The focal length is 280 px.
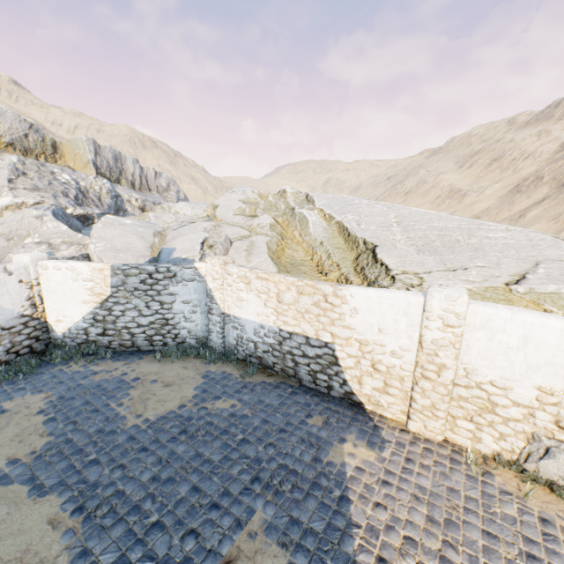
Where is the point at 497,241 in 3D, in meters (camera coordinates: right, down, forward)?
(6.89, -1.31, 9.02)

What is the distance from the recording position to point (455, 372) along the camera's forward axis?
569cm

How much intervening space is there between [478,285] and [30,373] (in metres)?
12.8

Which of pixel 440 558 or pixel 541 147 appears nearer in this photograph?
pixel 440 558

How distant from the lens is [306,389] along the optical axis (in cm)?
769

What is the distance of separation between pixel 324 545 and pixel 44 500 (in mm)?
4540

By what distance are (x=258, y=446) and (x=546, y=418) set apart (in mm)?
5331

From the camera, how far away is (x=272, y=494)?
479 centimetres

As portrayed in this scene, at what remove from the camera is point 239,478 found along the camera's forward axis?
508 cm

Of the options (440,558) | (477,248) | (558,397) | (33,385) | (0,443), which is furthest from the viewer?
(477,248)

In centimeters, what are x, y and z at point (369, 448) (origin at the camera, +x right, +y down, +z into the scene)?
(179, 341, 577)

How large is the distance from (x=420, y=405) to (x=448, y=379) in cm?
88

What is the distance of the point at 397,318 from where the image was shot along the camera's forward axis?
6133 mm

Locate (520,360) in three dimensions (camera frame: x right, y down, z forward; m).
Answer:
(4.29, 1.42, 5.08)

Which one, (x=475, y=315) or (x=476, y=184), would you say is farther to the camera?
(x=476, y=184)

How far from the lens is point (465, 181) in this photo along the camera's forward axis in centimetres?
6347

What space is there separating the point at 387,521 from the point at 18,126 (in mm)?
33559

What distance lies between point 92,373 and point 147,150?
76201 mm

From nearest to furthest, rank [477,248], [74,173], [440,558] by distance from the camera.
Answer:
[440,558]
[477,248]
[74,173]

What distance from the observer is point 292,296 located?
7.57 metres

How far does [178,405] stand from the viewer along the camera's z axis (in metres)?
6.93

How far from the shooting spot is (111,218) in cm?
1307

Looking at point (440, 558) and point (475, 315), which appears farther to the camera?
point (475, 315)
